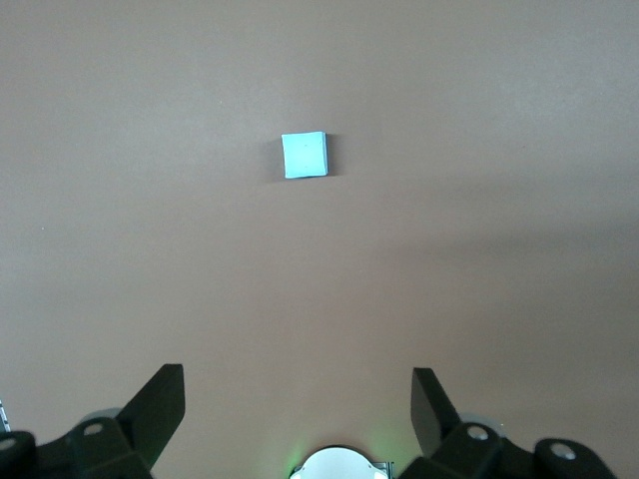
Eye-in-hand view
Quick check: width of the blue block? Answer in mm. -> 60 millimetres.
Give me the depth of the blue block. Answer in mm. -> 547 millimetres.
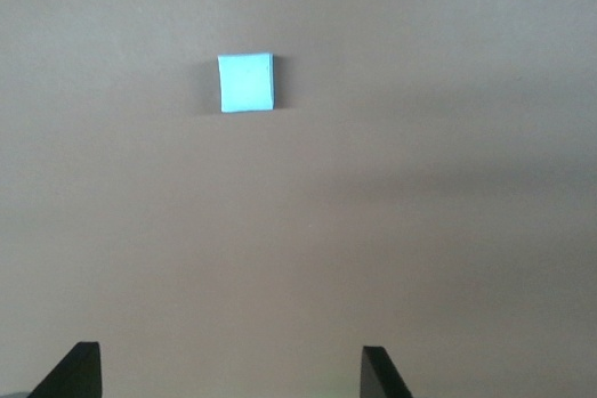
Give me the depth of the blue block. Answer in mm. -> 488 millimetres.
